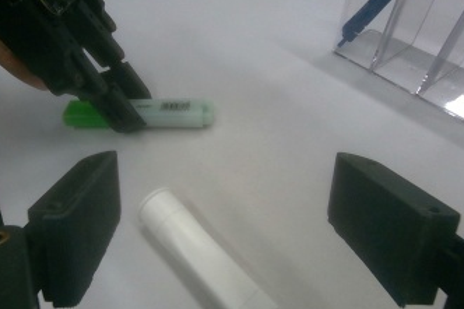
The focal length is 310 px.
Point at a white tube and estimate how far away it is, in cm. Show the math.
Location: (193, 249)
Edges: (191, 273), (220, 246)
Span in the image = sqrt((220 - 191)**2 + (273 - 246)**2) = 40 px
Physical span ~ 2.0 cm
Distance = focal length * physical span / span in the image = 310 * 2.0 / 40 = 15.5 cm
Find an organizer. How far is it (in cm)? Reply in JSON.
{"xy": [424, 45], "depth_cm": 21.2}
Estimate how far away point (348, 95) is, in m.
0.246
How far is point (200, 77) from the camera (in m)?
0.281
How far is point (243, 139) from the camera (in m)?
0.229
